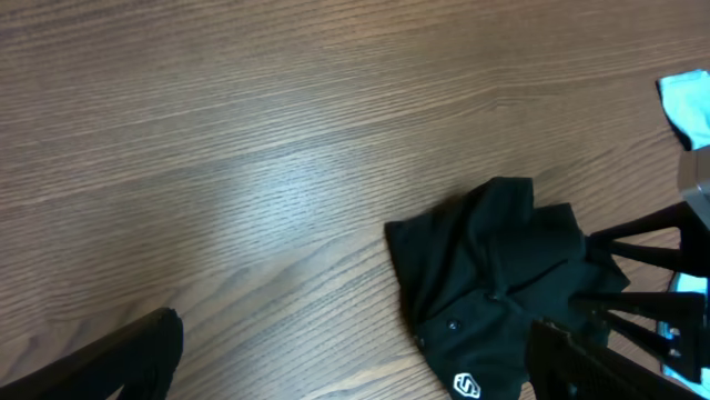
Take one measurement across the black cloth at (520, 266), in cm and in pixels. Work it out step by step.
True span ≈ 16.1 cm
Edges: (415, 333), (579, 230)
Apparent span = √((579 − 415)² + (333 − 230)²) = 194 px
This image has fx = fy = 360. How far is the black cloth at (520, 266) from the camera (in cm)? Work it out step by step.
Distance = focal length × true span / apparent span = 360 × 16.1 / 194 = 29.9 cm
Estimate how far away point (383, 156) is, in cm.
34.5
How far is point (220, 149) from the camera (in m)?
0.30
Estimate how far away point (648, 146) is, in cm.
46.5
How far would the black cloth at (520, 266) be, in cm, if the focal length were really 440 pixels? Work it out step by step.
Distance = focal length × true span / apparent span = 440 × 16.1 / 194 = 36.5 cm
